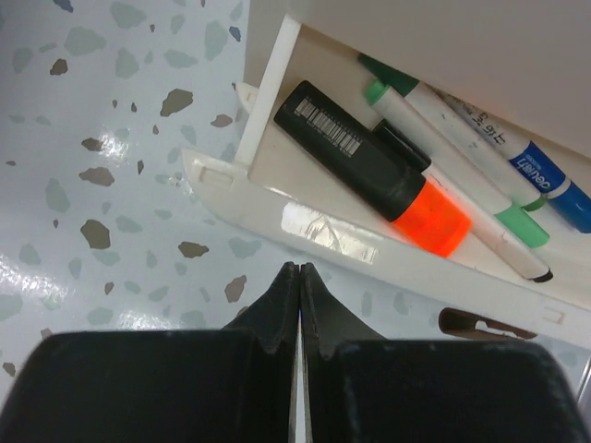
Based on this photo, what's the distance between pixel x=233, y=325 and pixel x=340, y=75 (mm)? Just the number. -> 183
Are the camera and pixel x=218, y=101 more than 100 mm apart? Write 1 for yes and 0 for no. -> 1
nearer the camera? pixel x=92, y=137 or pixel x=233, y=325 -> pixel x=233, y=325
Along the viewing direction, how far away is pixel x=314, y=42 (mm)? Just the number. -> 217
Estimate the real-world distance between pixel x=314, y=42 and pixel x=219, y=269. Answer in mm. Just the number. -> 158
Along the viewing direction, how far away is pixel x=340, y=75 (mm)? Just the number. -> 222
